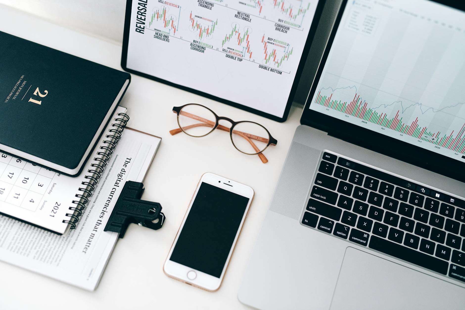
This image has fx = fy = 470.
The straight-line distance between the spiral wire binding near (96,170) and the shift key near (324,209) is 26.4 cm.
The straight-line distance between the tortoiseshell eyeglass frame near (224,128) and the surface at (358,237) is 20.4 cm.
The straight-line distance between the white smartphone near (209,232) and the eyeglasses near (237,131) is 13.4 cm.
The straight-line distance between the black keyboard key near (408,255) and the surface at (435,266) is 3.2 cm.
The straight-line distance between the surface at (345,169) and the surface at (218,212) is 15.9 cm.
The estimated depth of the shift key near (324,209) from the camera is 54.3 cm.
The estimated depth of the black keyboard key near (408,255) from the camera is 52.8 cm.
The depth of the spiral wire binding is 54.2 cm.
